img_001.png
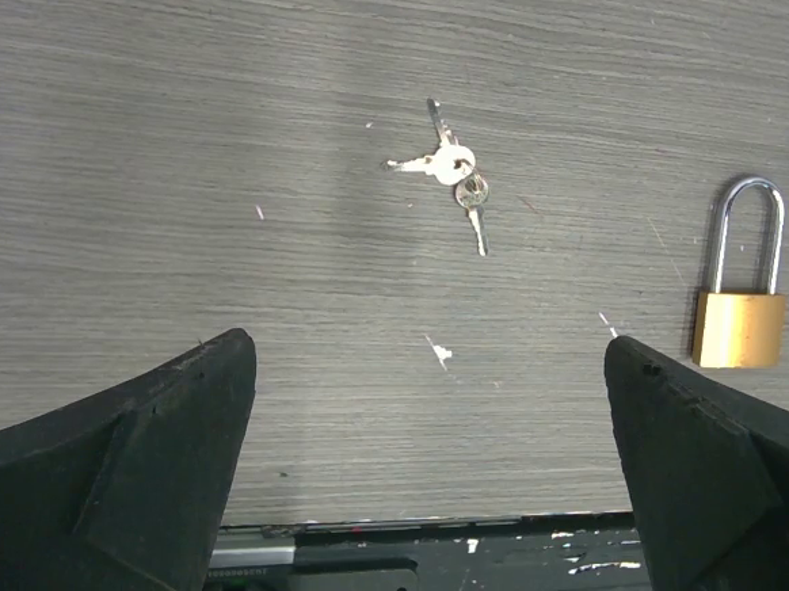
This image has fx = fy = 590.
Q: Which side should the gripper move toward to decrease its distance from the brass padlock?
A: Right.
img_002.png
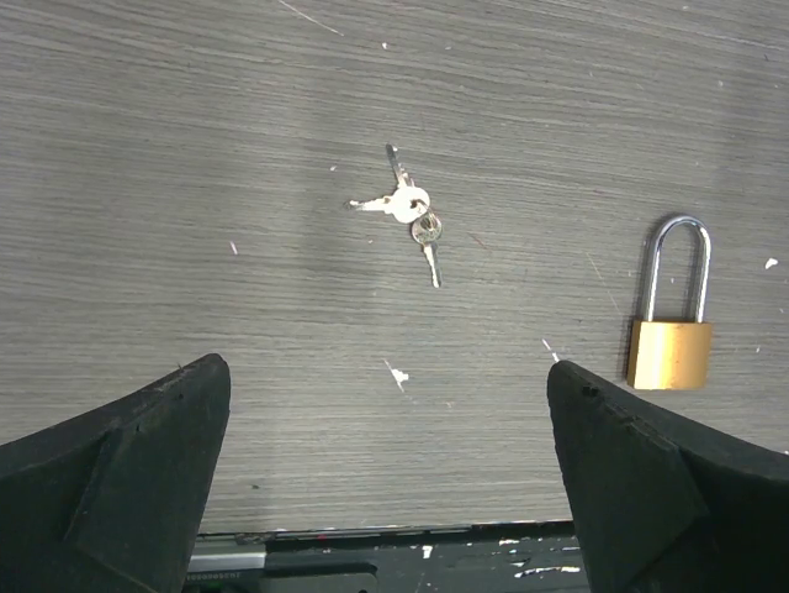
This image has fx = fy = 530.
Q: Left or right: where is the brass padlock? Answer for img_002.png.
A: Right.
